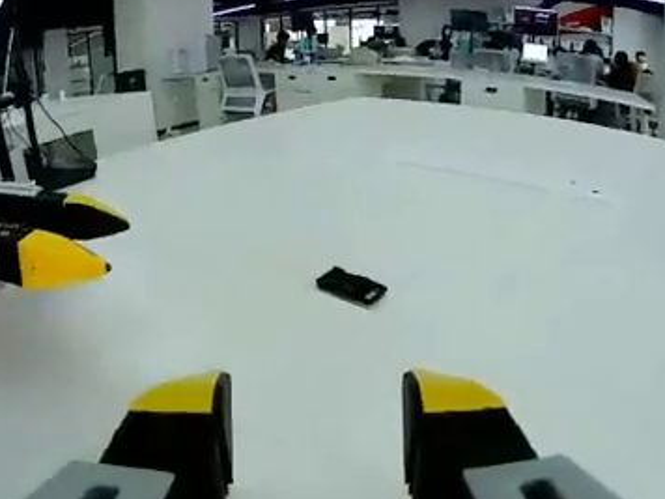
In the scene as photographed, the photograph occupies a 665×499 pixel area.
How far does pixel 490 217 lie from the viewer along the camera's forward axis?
337 millimetres

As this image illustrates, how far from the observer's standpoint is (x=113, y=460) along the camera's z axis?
0.216ft

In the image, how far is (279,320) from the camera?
0.226 metres

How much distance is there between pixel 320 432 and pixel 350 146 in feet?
1.565

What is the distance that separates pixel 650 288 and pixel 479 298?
0.142 metres

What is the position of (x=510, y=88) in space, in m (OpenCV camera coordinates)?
(1.049, -0.905, 1.983)

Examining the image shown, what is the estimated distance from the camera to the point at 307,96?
287.4 cm

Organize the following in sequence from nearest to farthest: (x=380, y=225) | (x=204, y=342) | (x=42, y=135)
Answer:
1. (x=204, y=342)
2. (x=380, y=225)
3. (x=42, y=135)

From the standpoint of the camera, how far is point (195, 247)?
307 mm

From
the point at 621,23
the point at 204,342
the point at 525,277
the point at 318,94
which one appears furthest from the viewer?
the point at 621,23

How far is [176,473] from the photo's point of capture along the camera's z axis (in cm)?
6.5

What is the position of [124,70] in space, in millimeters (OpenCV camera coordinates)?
(-2818, -2360, 4372)

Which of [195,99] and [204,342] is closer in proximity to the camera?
[204,342]

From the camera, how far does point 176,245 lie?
310mm

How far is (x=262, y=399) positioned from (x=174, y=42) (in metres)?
5.051

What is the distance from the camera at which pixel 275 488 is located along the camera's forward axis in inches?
5.18

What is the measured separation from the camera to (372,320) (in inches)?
8.81

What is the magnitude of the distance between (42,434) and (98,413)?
34mm

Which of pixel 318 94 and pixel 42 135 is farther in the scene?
pixel 318 94

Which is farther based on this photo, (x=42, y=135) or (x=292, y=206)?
(x=42, y=135)

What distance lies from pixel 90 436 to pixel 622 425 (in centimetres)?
24.6

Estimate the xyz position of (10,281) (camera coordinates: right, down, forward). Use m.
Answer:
(-0.174, 0.023, 0.161)

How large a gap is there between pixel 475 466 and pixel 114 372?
18.4cm
